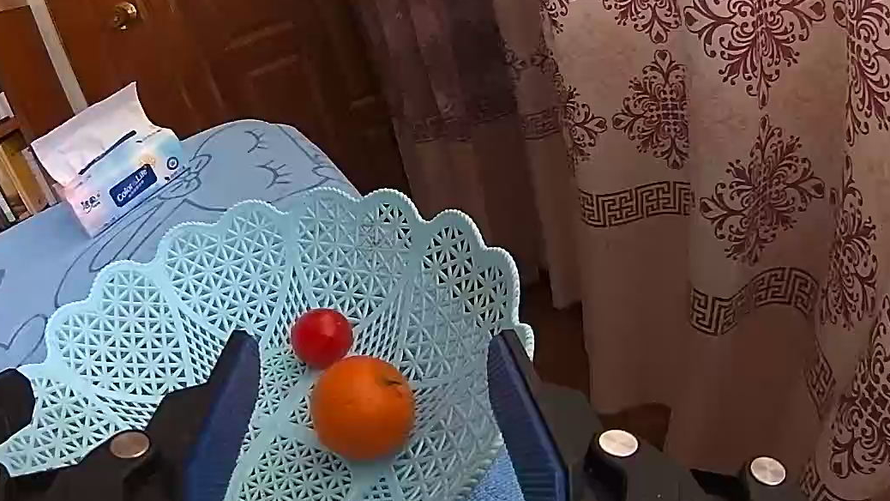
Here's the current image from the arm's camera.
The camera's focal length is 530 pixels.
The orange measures 0.036 metres across.
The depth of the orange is 0.174 metres.
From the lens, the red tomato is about 0.221 metres away.
